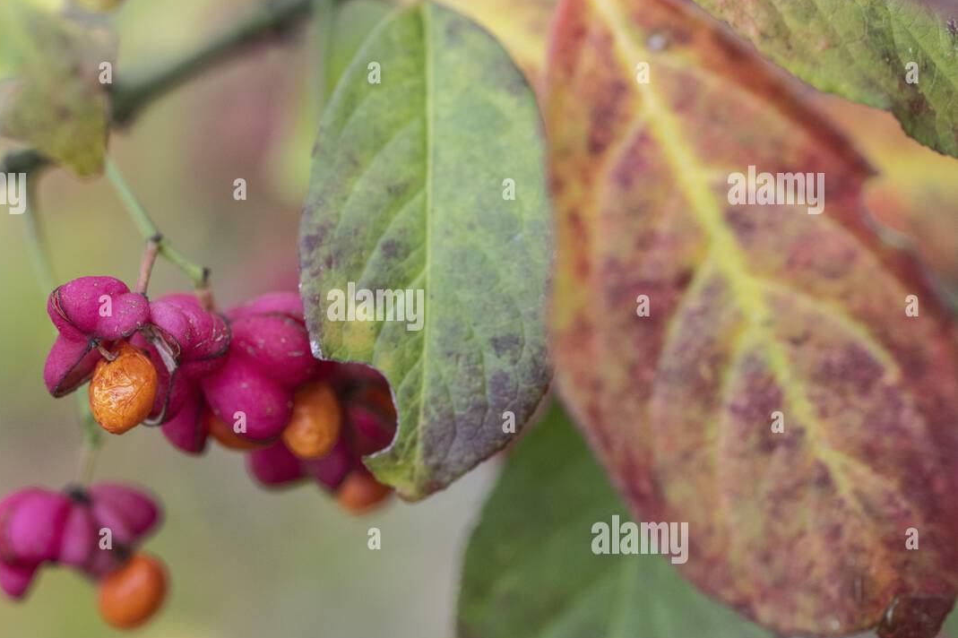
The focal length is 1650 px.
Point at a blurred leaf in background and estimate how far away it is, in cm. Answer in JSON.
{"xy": [588, 593], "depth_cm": 16.6}
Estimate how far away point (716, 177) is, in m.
0.142
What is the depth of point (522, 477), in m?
0.167
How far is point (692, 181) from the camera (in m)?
0.142
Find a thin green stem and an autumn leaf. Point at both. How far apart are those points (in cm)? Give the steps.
Thin green stem: at (152, 227), depth ≈ 12.8 cm
Autumn leaf: at (433, 241), depth ≈ 12.8 cm
Difference across the image ≈ 2.2 cm
Depth difference = 12.8 - 12.8 = 0.0 cm
Straight-line distance = √(difference across the image² + depth difference²) = √(2.2² + 0.0²) = 2.2 cm
